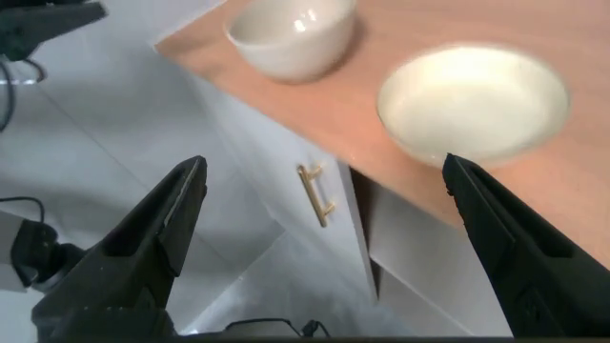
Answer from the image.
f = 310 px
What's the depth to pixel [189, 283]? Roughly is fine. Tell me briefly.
I'd say 949 millimetres.
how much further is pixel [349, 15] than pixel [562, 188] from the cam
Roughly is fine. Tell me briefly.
Approximately 124 millimetres.
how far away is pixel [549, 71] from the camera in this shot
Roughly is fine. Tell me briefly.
It's roughly 279 millimetres from the lens.
